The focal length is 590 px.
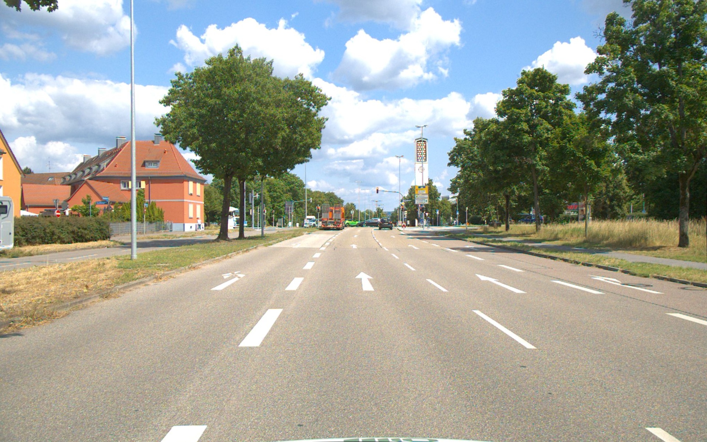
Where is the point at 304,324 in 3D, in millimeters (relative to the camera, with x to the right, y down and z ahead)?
(-797, 1487, 8659)

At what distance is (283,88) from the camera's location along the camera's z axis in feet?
123

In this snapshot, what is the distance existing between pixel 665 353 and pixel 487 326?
7.94 ft

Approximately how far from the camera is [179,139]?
37.1 metres

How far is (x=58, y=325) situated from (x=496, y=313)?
6.82 metres

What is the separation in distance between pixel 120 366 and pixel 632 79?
27.1m

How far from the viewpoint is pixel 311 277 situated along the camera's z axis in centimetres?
1621

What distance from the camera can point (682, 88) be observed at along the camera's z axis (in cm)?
2442

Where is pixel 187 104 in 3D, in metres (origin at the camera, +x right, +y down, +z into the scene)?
(-11.11, -6.97, 38.49)

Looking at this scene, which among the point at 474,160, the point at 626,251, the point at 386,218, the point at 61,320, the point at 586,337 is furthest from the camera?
the point at 386,218

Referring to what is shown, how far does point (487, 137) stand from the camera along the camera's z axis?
49.0m

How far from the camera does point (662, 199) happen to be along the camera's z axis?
181ft

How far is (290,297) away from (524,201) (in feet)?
216

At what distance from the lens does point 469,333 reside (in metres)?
8.20

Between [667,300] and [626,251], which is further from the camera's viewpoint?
[626,251]

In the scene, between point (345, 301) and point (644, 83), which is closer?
point (345, 301)

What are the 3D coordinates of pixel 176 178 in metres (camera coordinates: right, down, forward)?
(-21.85, -4.42, 70.90)

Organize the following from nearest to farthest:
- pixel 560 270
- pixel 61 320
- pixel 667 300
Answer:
pixel 61 320, pixel 667 300, pixel 560 270

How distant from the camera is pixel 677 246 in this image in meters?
27.2

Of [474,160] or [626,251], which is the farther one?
[474,160]

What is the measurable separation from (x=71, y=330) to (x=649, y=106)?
88.4 ft

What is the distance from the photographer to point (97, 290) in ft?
38.7

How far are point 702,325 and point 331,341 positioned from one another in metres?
5.87
